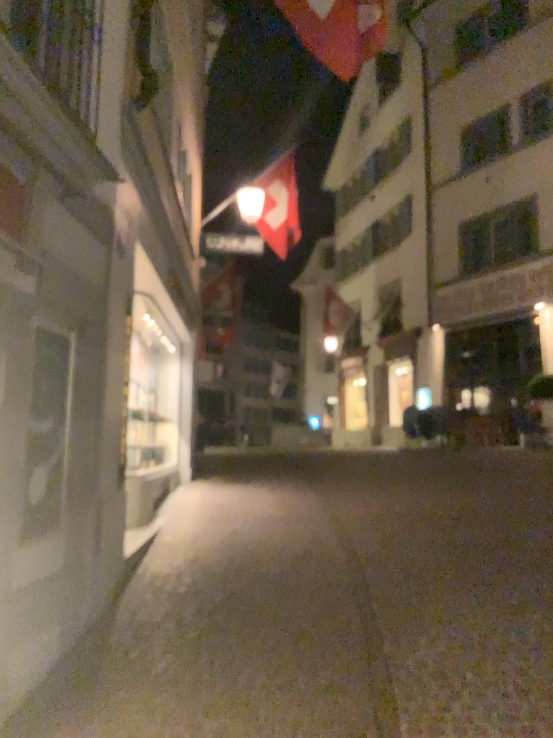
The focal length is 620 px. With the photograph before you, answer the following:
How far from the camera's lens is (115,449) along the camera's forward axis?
4.23 m

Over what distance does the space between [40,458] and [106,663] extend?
1.18 metres

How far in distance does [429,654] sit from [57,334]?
2698mm

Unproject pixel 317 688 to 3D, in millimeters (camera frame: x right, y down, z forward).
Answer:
(210, 1658, 3160)

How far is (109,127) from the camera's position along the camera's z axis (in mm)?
3801

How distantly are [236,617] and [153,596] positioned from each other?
2.19 feet

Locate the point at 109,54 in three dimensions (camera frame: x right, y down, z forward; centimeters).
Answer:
(-100, -184, 377)

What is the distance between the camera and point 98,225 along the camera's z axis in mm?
3785

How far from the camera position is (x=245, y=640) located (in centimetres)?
365

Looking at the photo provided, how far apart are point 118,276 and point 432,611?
3.05m

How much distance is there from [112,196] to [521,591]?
3.86 meters

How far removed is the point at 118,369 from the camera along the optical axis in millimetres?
4270

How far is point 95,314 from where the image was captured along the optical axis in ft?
12.4

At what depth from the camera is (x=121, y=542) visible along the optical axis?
4.41 m

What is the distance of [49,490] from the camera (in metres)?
3.20

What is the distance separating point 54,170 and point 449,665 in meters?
3.23

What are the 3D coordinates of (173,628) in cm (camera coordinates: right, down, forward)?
(-62, 162, 378)

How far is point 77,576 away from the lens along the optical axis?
357cm

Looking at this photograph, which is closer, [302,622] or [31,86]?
[31,86]
